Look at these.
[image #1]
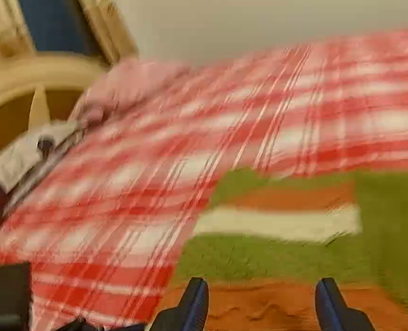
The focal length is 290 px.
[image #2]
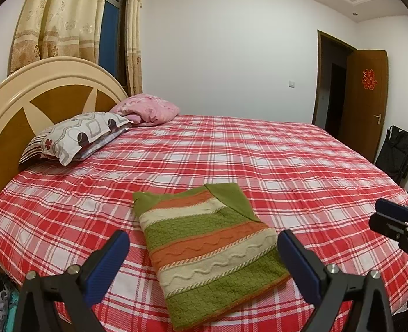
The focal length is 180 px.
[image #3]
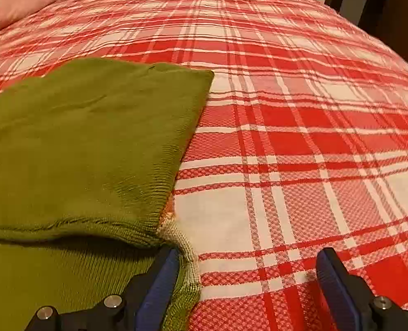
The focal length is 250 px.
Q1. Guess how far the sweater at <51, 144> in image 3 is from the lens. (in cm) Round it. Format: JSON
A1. {"answer_cm": 17}

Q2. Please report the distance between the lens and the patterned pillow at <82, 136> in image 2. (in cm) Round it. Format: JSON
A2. {"answer_cm": 58}

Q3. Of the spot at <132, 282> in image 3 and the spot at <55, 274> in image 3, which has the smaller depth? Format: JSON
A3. {"answer": "spot at <132, 282> in image 3"}

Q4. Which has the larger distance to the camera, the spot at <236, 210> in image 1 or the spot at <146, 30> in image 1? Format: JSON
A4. {"answer": "spot at <146, 30> in image 1"}

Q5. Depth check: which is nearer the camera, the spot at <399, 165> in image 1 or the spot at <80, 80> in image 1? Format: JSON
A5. {"answer": "spot at <399, 165> in image 1"}

